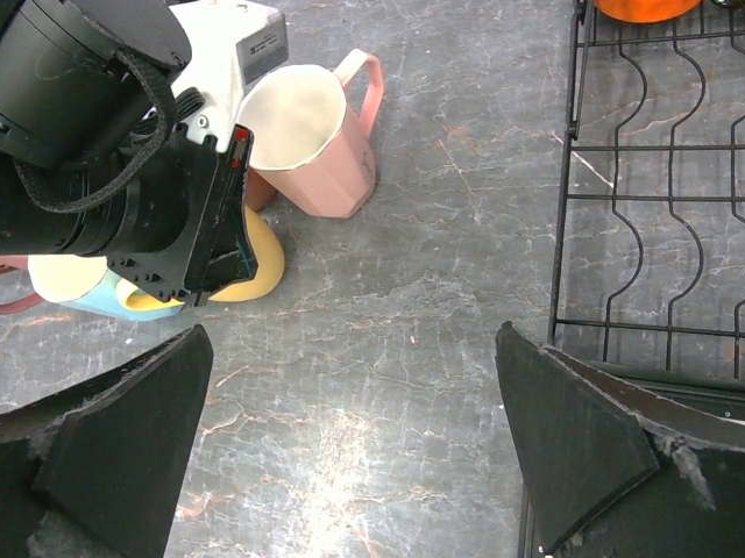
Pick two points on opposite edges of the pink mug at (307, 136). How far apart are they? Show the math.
Actual span ≈ 9.9 cm
Edges: (301, 207), (314, 65)
Apparent span = √((314 − 301)² + (207 − 65)²) = 143 px
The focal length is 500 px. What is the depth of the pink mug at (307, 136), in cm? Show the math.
Depth = focal length × actual span ÷ apparent span = 500 × 9.9 ÷ 143 = 34.6 cm
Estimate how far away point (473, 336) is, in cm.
37.1
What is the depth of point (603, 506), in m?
0.084
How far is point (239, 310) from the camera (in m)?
0.440
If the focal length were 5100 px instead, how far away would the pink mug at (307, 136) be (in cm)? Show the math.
Depth = focal length × actual span ÷ apparent span = 5100 × 9.9 ÷ 143 = 353.1 cm
